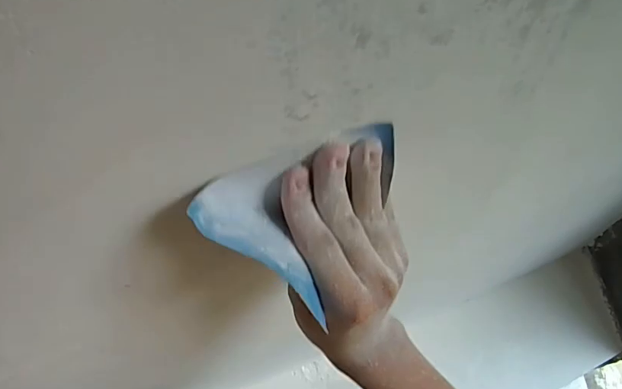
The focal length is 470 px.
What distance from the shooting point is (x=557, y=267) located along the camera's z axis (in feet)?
3.520

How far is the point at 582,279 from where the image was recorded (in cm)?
111.6

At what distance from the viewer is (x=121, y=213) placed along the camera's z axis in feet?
0.609

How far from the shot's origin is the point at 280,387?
34.56 inches

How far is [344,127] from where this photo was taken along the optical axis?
20.4 centimetres

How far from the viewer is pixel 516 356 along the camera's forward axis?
1.098 m
